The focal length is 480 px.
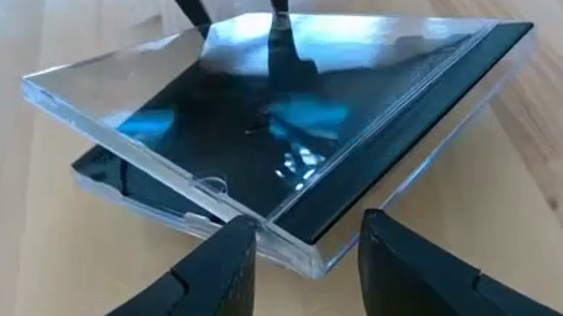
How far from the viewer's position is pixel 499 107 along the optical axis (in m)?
0.20

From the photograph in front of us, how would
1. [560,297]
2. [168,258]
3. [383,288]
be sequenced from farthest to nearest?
[168,258]
[560,297]
[383,288]

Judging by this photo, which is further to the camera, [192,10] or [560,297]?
[192,10]

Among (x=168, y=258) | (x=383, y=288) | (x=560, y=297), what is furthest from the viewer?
(x=168, y=258)

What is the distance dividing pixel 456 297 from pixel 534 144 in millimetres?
146

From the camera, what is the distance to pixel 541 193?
0.18 m

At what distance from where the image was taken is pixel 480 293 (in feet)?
0.23

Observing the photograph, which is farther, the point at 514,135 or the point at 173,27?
the point at 173,27

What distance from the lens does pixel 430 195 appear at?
0.19 m

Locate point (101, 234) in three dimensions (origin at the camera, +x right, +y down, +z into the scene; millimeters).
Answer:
(-90, 38, 231)

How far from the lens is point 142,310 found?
6.0 cm

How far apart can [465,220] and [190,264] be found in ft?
0.45

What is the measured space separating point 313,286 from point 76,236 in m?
0.13

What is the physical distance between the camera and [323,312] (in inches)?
7.18

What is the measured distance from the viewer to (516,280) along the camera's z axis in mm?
169

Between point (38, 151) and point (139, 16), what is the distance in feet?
0.36

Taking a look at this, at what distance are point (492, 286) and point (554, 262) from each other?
0.12 m

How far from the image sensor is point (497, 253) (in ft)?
0.57

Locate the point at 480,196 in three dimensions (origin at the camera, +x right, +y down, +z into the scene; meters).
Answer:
(0.076, 0.015, 0.187)

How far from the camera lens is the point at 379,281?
0.291ft

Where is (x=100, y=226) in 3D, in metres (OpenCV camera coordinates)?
(-0.092, 0.034, 0.233)

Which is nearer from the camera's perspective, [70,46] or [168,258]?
[168,258]

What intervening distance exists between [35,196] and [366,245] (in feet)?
0.73
